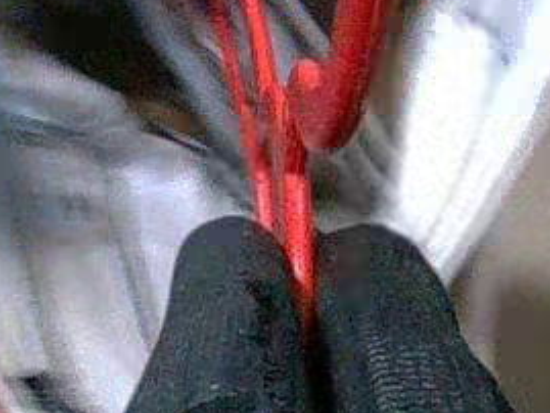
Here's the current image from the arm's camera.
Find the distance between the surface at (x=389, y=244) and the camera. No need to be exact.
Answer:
Around 9 centimeters.
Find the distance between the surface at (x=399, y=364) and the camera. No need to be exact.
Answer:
Around 7 centimeters.
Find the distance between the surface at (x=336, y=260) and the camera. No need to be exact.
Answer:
Around 8 centimeters.
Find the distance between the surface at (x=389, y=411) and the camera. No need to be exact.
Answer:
Around 6 centimeters.
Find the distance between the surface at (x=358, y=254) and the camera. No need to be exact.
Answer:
Around 8 centimeters.
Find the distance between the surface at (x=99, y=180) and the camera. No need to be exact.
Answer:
Around 31 centimeters.
